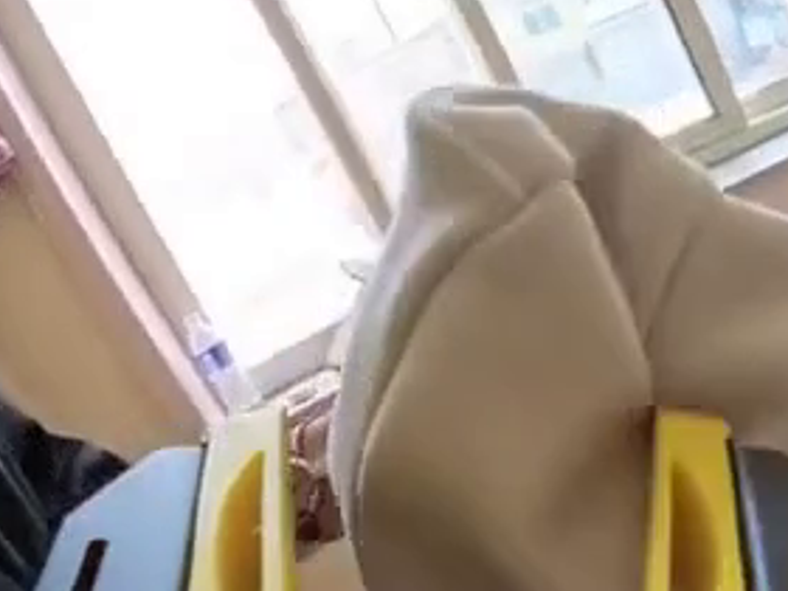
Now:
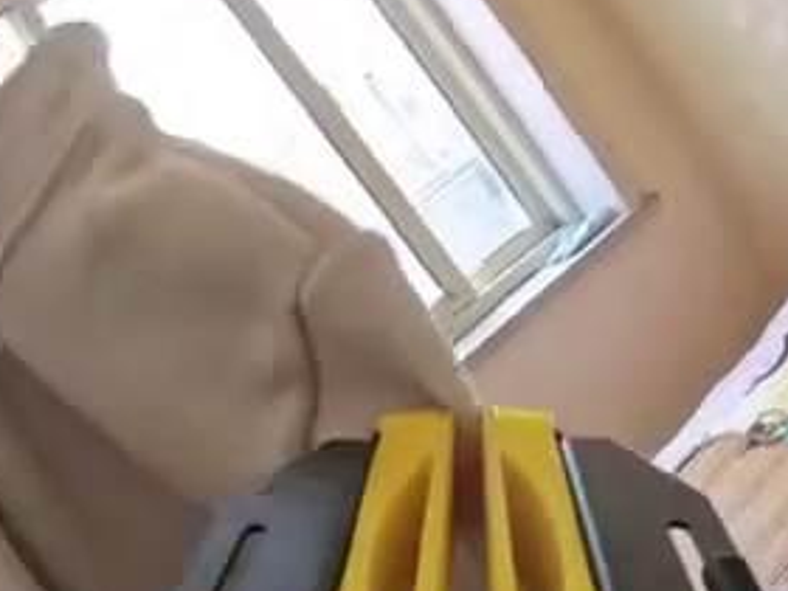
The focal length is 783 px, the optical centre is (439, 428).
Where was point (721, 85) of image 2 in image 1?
out of view
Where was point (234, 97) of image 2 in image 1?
out of view
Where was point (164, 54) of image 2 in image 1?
out of view
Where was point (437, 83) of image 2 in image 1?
out of view
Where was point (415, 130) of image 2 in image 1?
out of view
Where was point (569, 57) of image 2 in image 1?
out of view
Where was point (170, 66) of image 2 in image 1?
out of view
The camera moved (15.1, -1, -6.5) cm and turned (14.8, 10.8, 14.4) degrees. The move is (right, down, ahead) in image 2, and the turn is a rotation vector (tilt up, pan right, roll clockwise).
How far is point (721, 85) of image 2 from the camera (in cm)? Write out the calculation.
Match in image 1: out of view, so can't triangulate
Depth by eye ≈ 180.6 cm
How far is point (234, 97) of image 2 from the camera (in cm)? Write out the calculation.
Match in image 1: out of view, so can't triangulate
Depth by eye ≈ 182.6 cm
